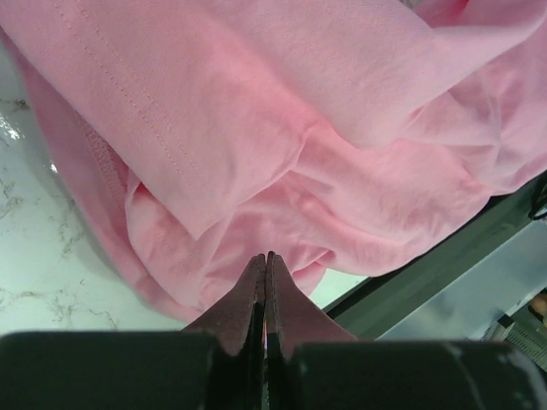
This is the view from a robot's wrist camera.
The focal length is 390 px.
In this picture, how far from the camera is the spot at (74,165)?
The camera is 16.3 cm from the spot at (74,165).
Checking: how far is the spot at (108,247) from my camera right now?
I'd estimate 18.8 cm.
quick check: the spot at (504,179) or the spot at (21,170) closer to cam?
The spot at (21,170), by the look of it.
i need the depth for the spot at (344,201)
Looks like 24.3 cm.
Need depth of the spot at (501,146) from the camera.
Estimated at 32.4 cm.
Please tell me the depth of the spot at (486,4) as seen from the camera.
Depth: 21.4 cm.
